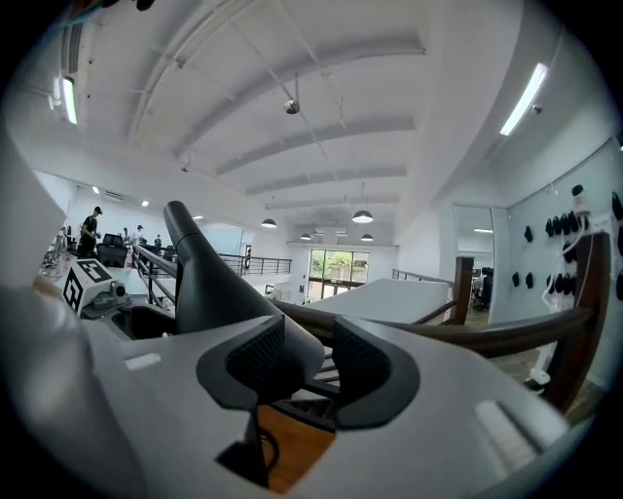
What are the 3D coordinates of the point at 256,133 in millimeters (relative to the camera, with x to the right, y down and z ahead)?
(-1158, -2517, 2733)

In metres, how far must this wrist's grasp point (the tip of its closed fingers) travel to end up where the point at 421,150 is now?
3.234

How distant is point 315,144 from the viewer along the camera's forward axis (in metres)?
3.013

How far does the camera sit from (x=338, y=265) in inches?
261.61

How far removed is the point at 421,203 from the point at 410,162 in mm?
1490

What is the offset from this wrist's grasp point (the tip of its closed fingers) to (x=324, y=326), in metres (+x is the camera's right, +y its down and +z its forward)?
(0.046, 0.140, 0.216)

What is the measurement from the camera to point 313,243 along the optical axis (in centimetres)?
689.3

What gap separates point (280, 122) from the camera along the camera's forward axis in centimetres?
246.4

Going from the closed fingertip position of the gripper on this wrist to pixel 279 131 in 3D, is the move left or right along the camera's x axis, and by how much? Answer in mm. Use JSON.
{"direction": "left", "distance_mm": 611}

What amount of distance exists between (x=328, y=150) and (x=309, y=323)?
376.7 cm

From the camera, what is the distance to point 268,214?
6.284m

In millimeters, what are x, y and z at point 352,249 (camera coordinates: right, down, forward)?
(2024, 222, 6477)

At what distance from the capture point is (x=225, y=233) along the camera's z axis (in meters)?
6.196

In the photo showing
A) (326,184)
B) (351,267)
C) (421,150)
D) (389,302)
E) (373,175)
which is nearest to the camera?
(389,302)

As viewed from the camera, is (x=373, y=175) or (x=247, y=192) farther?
(x=247, y=192)

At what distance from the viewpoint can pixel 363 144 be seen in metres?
2.806

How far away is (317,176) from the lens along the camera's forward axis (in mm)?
4314

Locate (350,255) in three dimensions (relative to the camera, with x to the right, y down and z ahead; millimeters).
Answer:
(1949, 490, 6526)

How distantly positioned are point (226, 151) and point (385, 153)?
4.085 meters

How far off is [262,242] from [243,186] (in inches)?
95.93

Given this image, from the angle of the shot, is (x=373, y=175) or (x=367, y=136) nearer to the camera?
(x=367, y=136)

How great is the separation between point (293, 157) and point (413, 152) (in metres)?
2.915

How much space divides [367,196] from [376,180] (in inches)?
39.86

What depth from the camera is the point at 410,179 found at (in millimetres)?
3073

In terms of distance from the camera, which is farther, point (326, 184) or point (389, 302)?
point (326, 184)

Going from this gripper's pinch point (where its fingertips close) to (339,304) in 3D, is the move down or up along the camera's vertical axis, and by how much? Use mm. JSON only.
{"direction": "down", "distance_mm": 672}

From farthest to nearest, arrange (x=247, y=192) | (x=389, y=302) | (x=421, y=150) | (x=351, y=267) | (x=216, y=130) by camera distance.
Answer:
(x=351, y=267) > (x=247, y=192) > (x=216, y=130) > (x=421, y=150) > (x=389, y=302)
